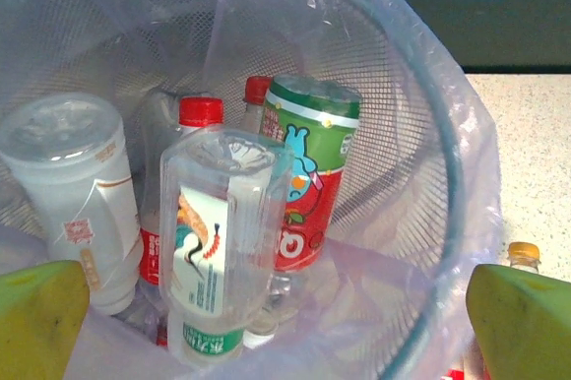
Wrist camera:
(1) Looking at a transparency of this image from the side where it reads correctly, is the gold cap located at [519, 249] to the left or right?
Solution: right
(2) Were the photo reflected across its vertical midline, where would the white-topped container located at [61, 144] end up, right or left?
Solution: right
(3) Which way should the camera pan to push the red cap located at [199, 111] out of the frame as quickly as possible: right or left?
Solution: right
(4) Turn the picture a quarter turn counterclockwise: would the gold cap located at [519, 249] be below or above the red cap located at [199, 111]?
Solution: above
(5) Suppose the image is rotated 180 degrees. Which of the red cap located at [199, 111] or the gold cap located at [519, 249] would end up nearer the bottom edge?
Solution: the red cap
(6) Sorting the image centre and the white-topped container located at [61, 144] by x ascending, which comes first, the object or the centre?
Solution: the object
